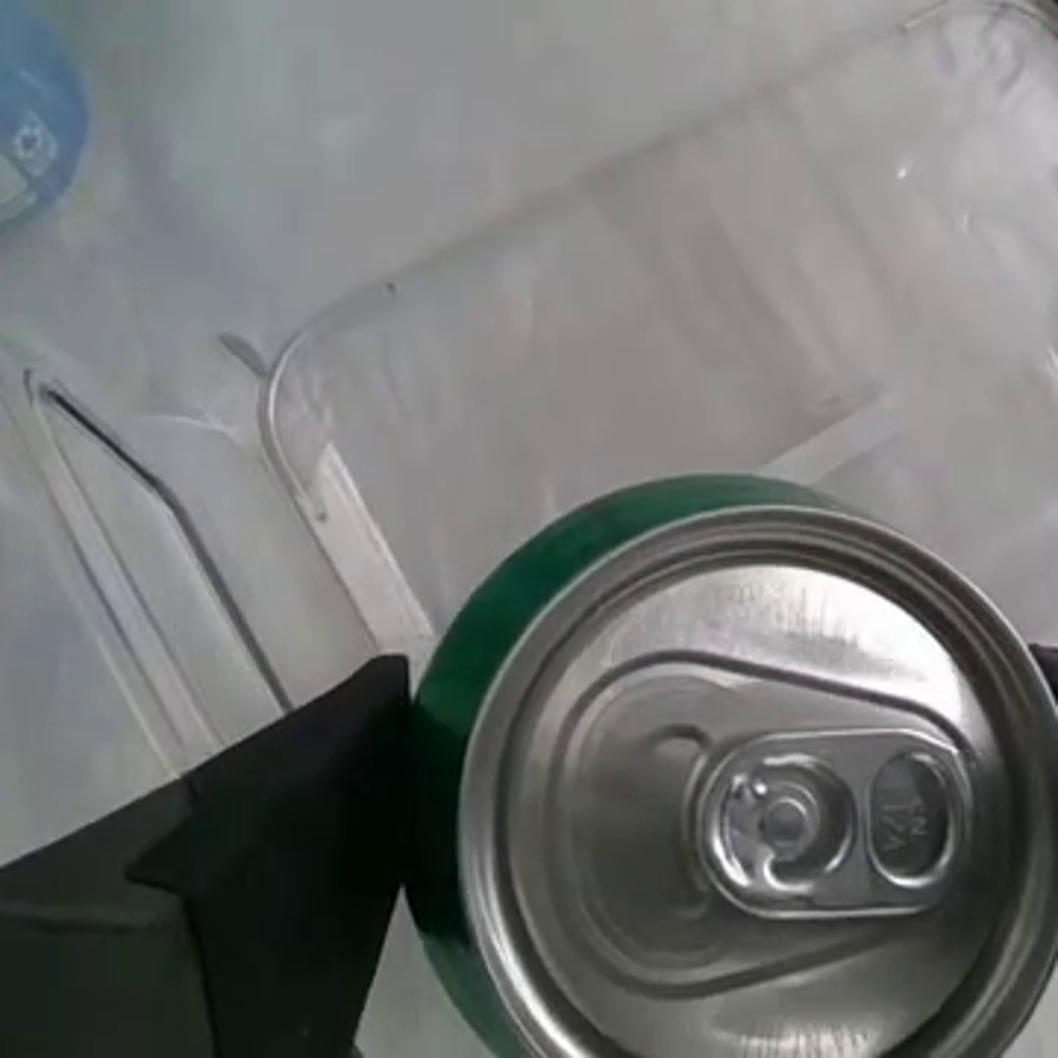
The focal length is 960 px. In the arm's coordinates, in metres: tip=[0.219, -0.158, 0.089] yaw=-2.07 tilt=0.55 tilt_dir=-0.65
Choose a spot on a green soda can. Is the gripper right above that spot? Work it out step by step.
Green soda can: pixel (745, 792)
Where the gripper would land: (717, 691)
Error right in the image: about -0.004 m
Error up in the image: about -0.009 m
Image right, in the arm's axes = (cos(yaw), sin(yaw)) = (cos(-2.07), sin(-2.07)) = (-0.479, -0.878)
Image up, in the arm's axes = (-sin(yaw), cos(yaw)) = (0.878, -0.479)
Move = error right * image right + error up * image up = -0.004 * (-0.479, -0.878) + (-0.009) * (0.878, -0.479) = (-0.006, 0.008) m
Target = tip + move = (0.219, -0.158) + (-0.006, 0.008) = (0.213, -0.150) m
Distance to move = sqrt((-0.006)^2 + 0.008^2) = 0.010 m
Lined up (within 0.02 m)? 0.010 < 0.02, so yes
